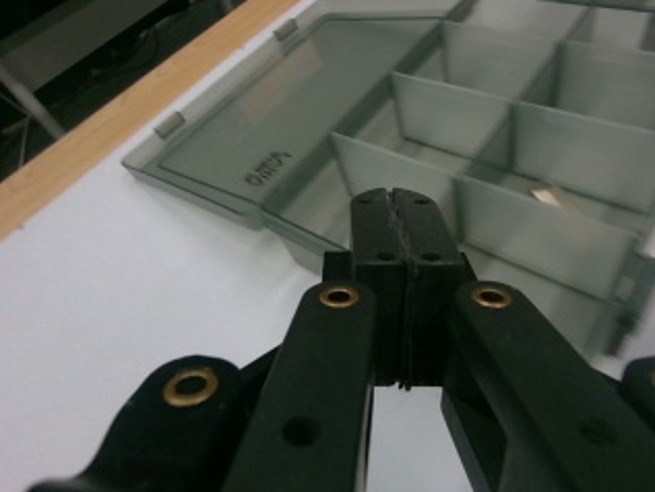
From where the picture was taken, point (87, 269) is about 10 inches away.
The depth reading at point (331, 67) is 12 inches.
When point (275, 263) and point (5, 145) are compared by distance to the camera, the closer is point (275, 263).
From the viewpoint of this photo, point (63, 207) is 11 inches away.
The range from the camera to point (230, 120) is 11 inches.
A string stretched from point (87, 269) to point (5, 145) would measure 69 inches.
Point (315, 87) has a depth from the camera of 11 inches.
